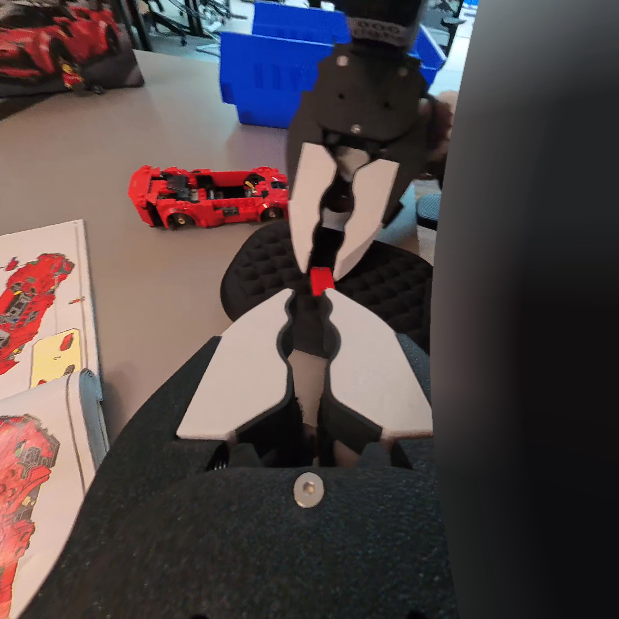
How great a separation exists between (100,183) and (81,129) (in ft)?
0.490

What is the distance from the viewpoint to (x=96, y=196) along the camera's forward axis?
279mm

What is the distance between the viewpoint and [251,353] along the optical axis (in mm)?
88

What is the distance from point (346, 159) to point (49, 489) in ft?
0.873

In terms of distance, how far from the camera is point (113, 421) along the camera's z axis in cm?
15.9

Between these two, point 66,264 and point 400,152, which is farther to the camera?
point 66,264

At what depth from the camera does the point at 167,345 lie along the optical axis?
19.0 cm

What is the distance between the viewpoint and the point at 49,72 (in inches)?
15.46

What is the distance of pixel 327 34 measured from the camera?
0.448 metres

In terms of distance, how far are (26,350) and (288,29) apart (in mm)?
596

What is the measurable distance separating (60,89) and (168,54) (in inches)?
134.11

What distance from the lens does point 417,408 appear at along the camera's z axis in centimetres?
6.9

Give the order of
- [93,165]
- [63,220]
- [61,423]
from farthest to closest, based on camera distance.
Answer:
[93,165]
[63,220]
[61,423]

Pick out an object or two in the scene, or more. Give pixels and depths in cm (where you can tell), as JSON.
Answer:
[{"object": "red car", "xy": [207, 196]}, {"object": "desk", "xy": [150, 274], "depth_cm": 22.5}]

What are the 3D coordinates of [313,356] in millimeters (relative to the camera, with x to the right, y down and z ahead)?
(3, 35, 193)

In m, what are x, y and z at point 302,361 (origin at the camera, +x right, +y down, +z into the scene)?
(-0.005, 0.038, 0.191)

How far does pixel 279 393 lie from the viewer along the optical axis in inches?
2.89

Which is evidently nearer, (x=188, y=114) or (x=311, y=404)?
(x=311, y=404)
